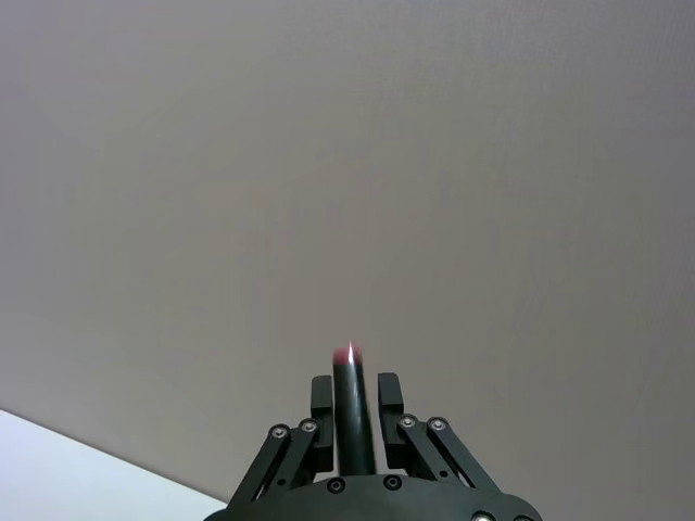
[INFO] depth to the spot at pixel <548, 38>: 22.1 cm
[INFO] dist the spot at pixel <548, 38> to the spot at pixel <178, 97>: 23.7 cm
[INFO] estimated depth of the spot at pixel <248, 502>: 10.1 cm
